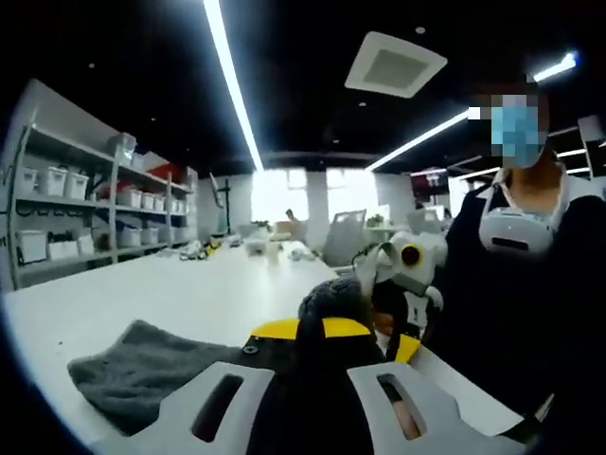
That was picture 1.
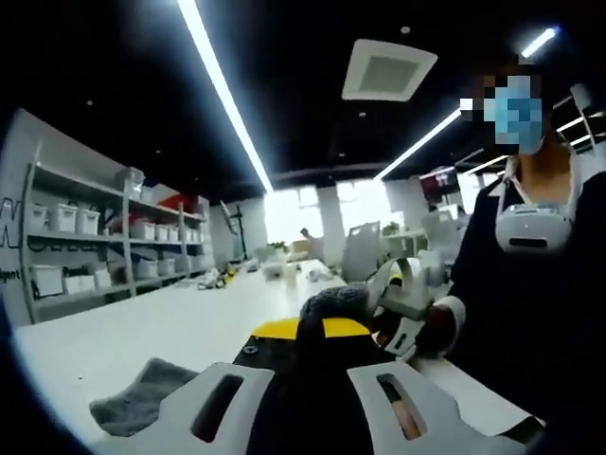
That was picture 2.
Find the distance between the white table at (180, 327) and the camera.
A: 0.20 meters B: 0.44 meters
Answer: B: 0.44 meters
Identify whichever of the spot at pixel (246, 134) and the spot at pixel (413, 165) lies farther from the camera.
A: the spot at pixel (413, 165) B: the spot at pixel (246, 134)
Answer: A: the spot at pixel (413, 165)
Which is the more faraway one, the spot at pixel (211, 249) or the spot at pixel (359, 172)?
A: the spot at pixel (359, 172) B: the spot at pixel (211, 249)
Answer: A: the spot at pixel (359, 172)
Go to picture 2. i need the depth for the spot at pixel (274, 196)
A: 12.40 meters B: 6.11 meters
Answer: B: 6.11 meters
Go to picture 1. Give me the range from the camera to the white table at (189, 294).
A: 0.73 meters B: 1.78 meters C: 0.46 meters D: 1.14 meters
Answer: C: 0.46 meters
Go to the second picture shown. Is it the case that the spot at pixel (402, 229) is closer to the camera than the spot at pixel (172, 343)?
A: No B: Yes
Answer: A: No
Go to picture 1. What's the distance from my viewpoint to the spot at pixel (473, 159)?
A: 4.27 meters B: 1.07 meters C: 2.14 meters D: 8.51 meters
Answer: A: 4.27 meters
